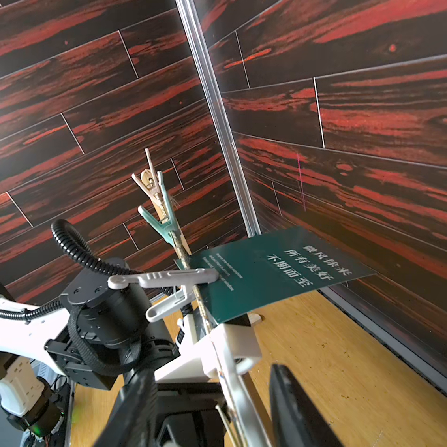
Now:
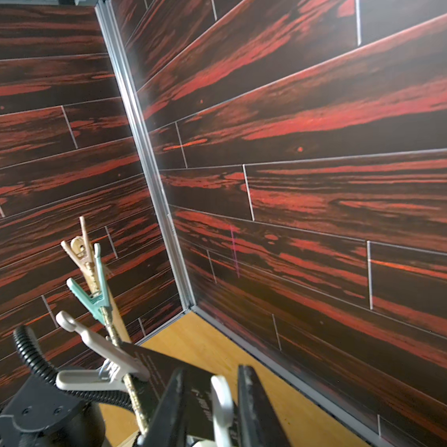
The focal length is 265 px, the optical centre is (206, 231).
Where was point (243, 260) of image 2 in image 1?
[310, 192]
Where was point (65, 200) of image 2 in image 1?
[133, 133]
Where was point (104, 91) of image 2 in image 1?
[158, 5]
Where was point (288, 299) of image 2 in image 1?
[360, 237]
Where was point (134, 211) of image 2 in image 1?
[197, 141]
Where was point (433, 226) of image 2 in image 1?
out of view
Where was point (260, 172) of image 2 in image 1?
[335, 86]
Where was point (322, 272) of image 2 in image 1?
[405, 209]
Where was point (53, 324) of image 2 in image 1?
[134, 247]
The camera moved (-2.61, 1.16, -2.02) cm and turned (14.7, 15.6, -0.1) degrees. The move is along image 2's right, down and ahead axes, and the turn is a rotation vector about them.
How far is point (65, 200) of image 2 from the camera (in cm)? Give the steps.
Match in image 1: (133, 133)
Lens distortion: small, but non-square pixels can throw off triangulation
Depth ≈ 78.7 cm
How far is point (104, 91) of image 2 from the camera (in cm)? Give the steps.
Match in image 1: (158, 5)
Lens distortion: small, but non-square pixels can throw off triangulation
Depth ≈ 81.0 cm
